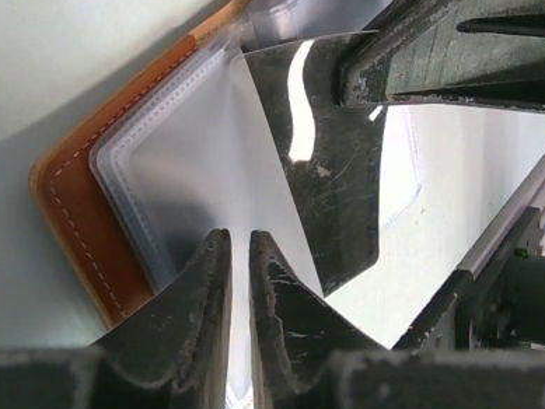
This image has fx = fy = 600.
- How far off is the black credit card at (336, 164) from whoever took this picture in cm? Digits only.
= 18.5
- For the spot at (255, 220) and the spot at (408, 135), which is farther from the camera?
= spot at (408, 135)
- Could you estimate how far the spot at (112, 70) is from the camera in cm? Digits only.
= 13.0
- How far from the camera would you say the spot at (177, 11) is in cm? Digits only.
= 14.4
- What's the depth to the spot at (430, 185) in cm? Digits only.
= 31.5
